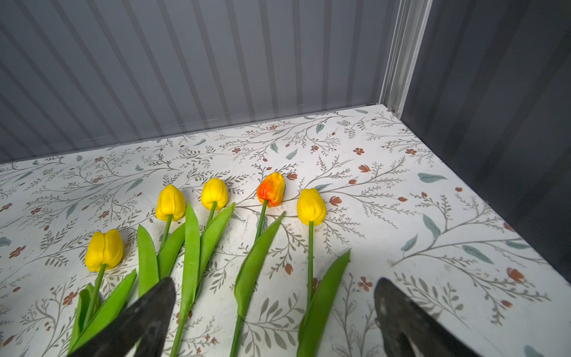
- I'd like to know the width of the orange-tinged yellow flower at (272, 186).
- 32mm
- What's the distance from my viewpoint to the orange-tinged yellow flower at (272, 186)?
- 244mm
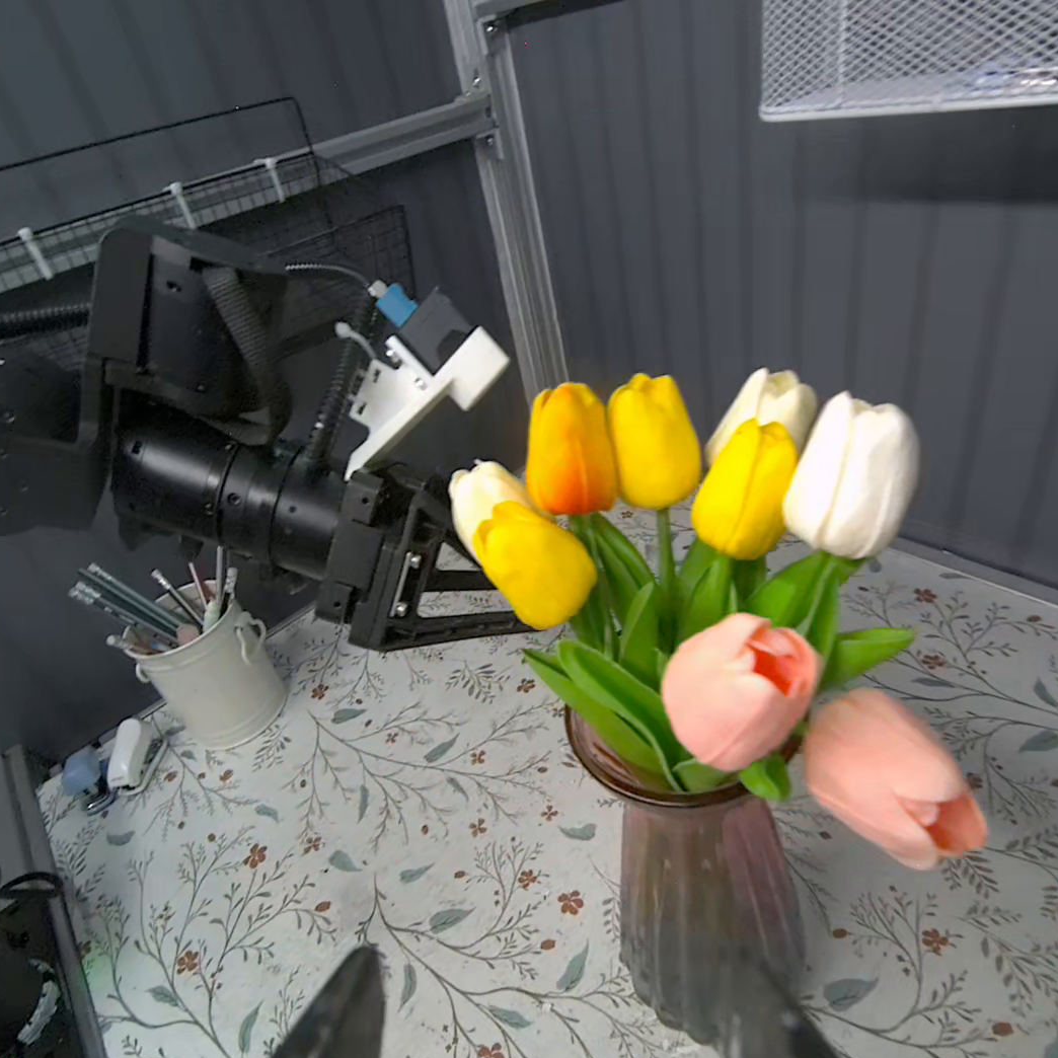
- I'd like to know the width of the white tulip at (856, 478).
- 34mm
- What's the distance from my viewpoint to the orange-tinged yellow flower at (573, 462)?
- 238mm
